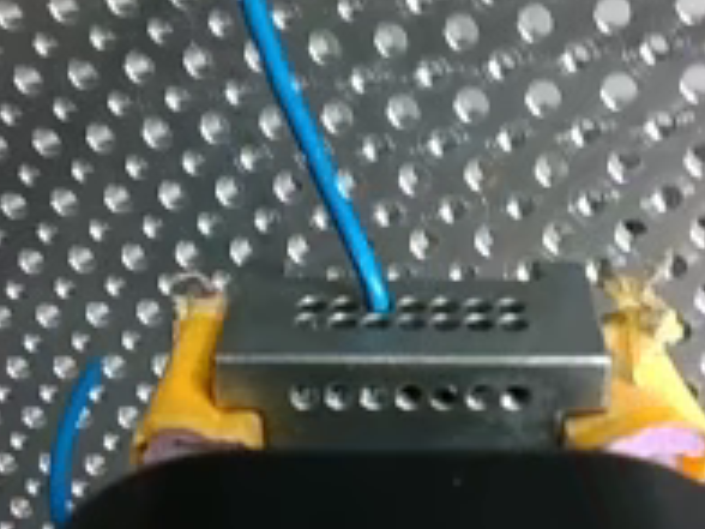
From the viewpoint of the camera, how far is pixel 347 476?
0.297 ft

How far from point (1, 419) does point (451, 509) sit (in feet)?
1.19

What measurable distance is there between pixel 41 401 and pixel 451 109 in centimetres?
19.7

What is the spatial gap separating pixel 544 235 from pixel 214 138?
0.11m

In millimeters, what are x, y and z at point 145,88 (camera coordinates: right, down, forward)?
(-64, -55, 344)

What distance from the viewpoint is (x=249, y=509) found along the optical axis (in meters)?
0.09

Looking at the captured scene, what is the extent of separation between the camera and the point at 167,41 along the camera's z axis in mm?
335

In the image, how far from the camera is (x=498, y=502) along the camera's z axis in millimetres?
87

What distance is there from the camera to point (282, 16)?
320 millimetres

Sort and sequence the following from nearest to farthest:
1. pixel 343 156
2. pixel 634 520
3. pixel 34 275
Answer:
pixel 634 520 < pixel 343 156 < pixel 34 275

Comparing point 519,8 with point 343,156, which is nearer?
point 519,8

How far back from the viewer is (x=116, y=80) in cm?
34.6

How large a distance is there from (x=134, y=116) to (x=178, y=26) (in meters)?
0.03

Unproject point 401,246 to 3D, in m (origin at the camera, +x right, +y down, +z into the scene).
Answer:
(0.015, -0.006, 0.334)

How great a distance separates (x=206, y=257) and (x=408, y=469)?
10.80 inches

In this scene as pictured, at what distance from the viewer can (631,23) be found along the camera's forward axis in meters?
0.29

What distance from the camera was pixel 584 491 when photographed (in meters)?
0.09

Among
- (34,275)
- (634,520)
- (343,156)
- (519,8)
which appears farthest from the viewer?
(34,275)

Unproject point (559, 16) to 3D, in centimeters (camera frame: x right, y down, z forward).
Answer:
(5.6, -6.7, 29.3)

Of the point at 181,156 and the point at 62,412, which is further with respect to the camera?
the point at 62,412

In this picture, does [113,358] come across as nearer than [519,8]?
No

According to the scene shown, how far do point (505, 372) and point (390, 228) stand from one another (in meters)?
0.21

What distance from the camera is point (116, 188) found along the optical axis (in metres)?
0.36
